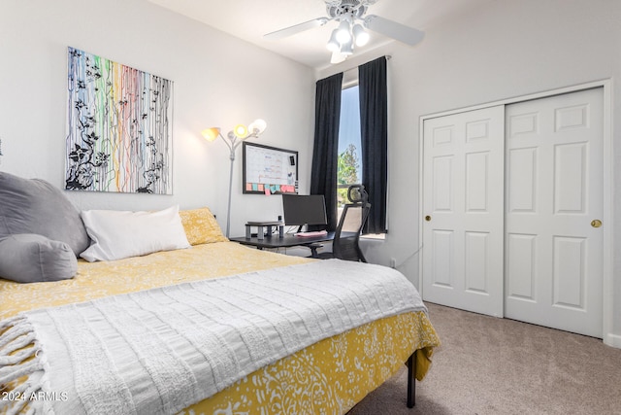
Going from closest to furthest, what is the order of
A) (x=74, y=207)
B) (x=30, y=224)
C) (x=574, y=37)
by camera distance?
(x=30, y=224) → (x=74, y=207) → (x=574, y=37)

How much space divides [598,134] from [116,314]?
10.5 feet

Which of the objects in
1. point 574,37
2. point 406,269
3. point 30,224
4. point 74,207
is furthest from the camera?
point 406,269

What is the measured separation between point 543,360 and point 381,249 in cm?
178

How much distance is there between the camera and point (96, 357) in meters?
0.64

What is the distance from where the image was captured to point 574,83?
2426mm

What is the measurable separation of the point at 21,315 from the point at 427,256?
3136 millimetres

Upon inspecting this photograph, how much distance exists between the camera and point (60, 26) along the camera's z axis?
2.27m

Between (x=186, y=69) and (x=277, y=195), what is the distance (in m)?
1.64

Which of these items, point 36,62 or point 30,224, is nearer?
point 30,224

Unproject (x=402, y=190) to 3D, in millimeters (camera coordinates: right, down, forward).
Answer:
(1003, -180, 3418)

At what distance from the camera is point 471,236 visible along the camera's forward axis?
2.97 meters

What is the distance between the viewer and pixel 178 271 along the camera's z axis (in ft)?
5.06

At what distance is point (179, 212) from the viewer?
8.74 feet

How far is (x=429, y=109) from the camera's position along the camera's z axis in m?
3.22

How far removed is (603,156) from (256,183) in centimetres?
305

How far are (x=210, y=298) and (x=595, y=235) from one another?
2.81 meters

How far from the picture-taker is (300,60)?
3.98 meters

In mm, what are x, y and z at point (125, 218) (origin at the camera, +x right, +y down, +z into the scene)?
(-1286, 74, 2174)

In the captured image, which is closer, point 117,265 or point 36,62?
point 117,265

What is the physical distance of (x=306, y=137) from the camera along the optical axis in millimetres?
4152

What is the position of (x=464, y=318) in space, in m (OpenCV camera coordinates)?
(1.37, 0.98, 2.77)

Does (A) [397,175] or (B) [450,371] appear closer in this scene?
(B) [450,371]
